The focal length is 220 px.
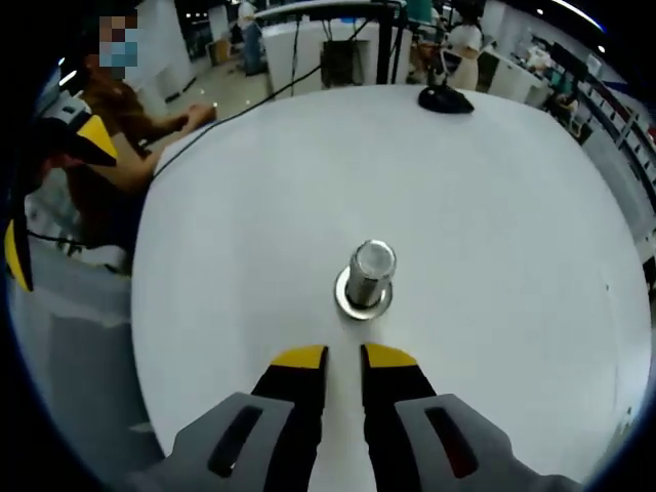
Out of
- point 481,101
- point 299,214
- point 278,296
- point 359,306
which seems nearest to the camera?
point 359,306

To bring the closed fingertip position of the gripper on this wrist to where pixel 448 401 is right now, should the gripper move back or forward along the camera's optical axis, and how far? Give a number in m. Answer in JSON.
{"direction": "back", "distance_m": 0.069}

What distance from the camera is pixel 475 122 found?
25.3 cm

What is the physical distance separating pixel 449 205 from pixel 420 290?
8.9 cm

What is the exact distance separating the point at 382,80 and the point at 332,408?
0.729m

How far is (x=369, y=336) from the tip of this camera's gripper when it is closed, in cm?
2.1

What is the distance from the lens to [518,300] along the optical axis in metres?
0.134

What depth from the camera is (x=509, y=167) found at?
0.677ft

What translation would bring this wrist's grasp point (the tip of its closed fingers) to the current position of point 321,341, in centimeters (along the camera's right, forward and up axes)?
(-1.3, 0.8, 0.2)

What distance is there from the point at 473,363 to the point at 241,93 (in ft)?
9.992

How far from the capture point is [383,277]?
0.269ft

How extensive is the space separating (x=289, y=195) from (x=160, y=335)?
0.576 feet

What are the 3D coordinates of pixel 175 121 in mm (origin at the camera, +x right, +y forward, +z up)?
(-550, 497, 444)

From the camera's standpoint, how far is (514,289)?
0.457 ft

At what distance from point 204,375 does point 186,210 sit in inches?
6.45

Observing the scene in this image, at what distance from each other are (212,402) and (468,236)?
0.246m

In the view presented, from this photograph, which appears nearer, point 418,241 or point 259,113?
point 418,241

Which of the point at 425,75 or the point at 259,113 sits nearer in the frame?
the point at 259,113

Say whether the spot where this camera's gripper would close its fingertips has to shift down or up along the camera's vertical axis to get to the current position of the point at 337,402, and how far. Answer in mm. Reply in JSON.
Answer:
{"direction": "down", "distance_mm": 36}

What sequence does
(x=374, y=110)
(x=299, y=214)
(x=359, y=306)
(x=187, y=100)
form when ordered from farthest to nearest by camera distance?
(x=187, y=100) > (x=374, y=110) > (x=299, y=214) > (x=359, y=306)

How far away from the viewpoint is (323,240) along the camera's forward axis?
16.6 cm

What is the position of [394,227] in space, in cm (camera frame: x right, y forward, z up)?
(4.7, 16.9, 1.9)

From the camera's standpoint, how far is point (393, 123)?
9.36 inches

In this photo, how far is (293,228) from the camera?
6.79 inches

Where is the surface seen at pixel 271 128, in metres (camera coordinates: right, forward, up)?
(-0.083, 0.241, 0.157)

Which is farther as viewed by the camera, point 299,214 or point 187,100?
point 187,100

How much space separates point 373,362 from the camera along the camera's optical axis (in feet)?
0.291
